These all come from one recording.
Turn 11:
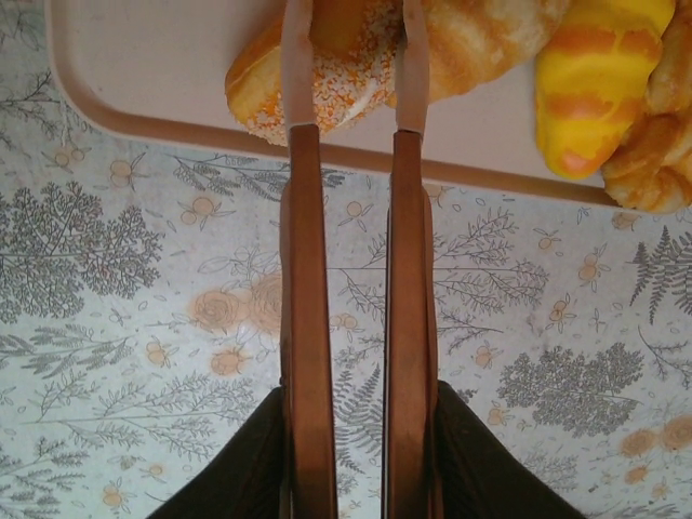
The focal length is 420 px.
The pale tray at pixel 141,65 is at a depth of 212 millimeters.
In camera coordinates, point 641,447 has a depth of 363 millimeters.
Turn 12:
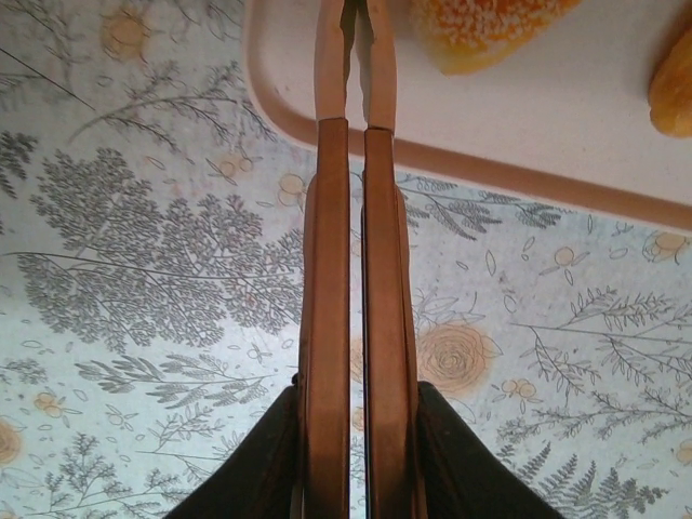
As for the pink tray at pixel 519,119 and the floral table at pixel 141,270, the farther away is the floral table.
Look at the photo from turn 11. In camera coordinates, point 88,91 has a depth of 213 millimeters.
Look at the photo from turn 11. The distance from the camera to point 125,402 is 284 millimeters.
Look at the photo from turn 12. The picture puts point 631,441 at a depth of 237 millimeters.
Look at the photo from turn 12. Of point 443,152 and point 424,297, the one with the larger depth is point 424,297.
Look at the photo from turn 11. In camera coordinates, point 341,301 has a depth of 276 millimeters.
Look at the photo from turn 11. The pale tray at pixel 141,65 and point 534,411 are 356 millimeters apart.
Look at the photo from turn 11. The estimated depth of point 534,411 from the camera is 332 millimeters.
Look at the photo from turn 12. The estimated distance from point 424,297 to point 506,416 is 88 millimeters.
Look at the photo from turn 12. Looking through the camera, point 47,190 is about 199 millimeters away.
